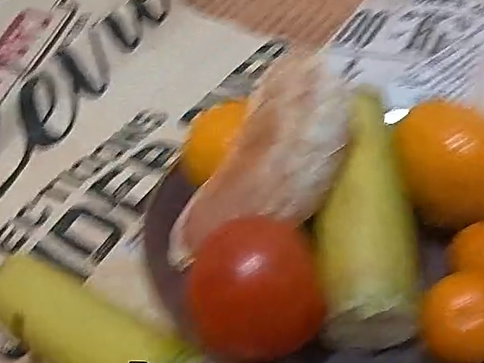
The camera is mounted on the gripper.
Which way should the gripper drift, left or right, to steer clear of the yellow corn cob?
left
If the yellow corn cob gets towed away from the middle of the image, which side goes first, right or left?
right
